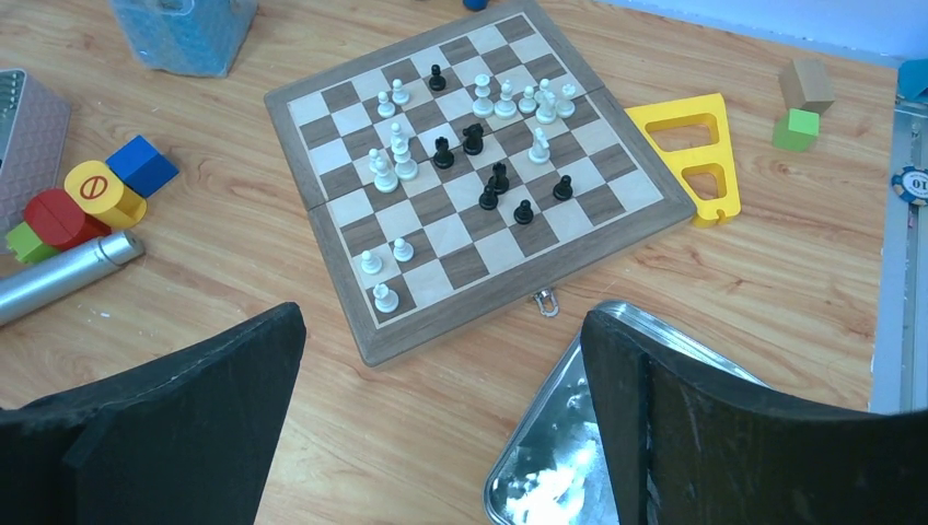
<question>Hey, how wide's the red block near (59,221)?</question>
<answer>Looks like 1.5in.</answer>
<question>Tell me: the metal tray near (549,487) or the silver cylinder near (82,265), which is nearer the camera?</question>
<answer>Should be the metal tray.</answer>
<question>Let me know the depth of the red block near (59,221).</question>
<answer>The red block near (59,221) sits about 15.5in away.</answer>
